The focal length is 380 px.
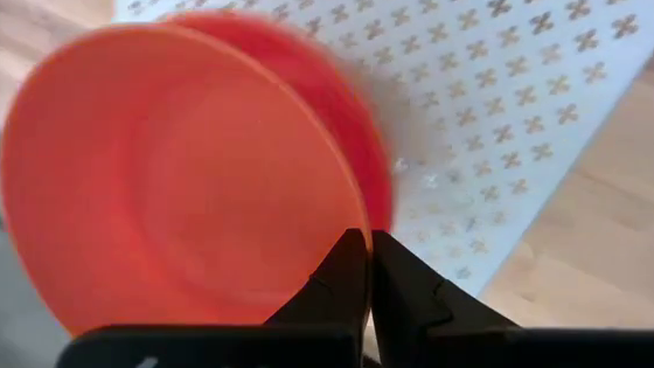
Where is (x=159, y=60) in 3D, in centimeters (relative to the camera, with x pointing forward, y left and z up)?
(12.1, 5.3, 3.9)

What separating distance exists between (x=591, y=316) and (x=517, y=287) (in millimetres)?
60

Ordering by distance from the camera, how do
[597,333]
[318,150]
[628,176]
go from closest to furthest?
[597,333]
[318,150]
[628,176]

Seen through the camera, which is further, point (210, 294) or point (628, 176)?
point (628, 176)

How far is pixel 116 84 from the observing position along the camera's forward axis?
0.126 m

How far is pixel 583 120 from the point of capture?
0.446 feet

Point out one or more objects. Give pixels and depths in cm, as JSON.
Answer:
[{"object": "plain orange bowl", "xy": [183, 175], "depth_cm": 15.2}]

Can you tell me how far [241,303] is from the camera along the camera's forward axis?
0.512 ft

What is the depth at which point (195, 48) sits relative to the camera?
0.382ft

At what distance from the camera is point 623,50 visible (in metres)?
0.125

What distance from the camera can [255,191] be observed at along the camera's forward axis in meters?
0.145

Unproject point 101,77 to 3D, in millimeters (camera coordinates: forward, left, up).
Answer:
(121, 72, 34)

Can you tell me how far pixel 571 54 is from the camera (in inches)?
5.13

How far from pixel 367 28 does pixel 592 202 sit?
227mm

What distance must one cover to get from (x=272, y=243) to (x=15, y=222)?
0.087 meters

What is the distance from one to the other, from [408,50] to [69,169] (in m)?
0.134

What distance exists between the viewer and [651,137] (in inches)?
9.56

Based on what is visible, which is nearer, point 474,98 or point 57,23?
point 474,98
